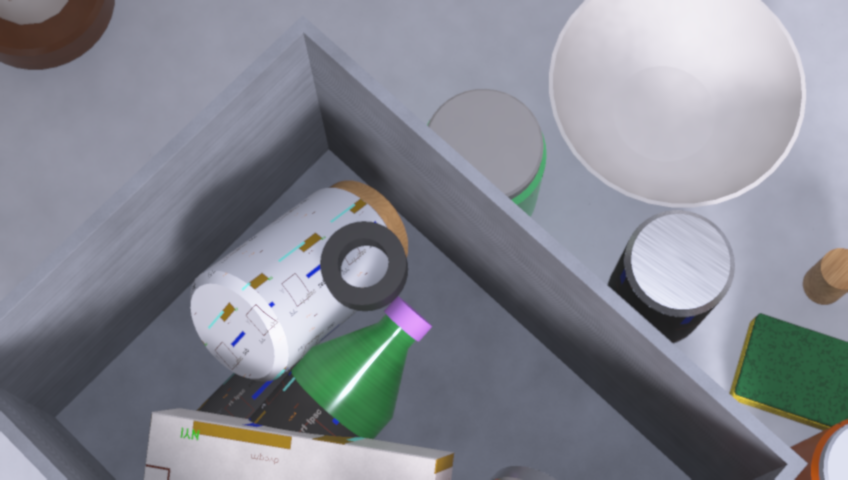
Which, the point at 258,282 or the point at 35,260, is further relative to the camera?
the point at 35,260

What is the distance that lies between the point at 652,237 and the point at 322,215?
222mm

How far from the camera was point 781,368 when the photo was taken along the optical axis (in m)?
0.97

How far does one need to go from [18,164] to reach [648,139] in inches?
19.11

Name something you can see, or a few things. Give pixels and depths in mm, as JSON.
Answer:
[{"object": "jar", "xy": [286, 284], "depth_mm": 851}]

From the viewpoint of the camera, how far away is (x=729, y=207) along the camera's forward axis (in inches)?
40.63

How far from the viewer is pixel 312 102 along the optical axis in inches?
36.97

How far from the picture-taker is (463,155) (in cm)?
92.9

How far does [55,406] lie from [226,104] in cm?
28.9

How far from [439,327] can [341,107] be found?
19.3 cm

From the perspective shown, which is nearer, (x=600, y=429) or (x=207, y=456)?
(x=207, y=456)

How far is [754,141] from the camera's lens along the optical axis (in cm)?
102.1

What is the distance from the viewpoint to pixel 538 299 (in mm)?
906

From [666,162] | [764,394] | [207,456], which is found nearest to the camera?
[207,456]

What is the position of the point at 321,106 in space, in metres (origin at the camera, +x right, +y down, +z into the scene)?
(-0.072, -0.094, 0.951)

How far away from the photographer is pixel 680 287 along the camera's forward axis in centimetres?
90.2

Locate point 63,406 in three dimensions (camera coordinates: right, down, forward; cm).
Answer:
(-26.2, 12.1, 98.6)

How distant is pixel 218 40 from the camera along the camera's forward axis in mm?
1072
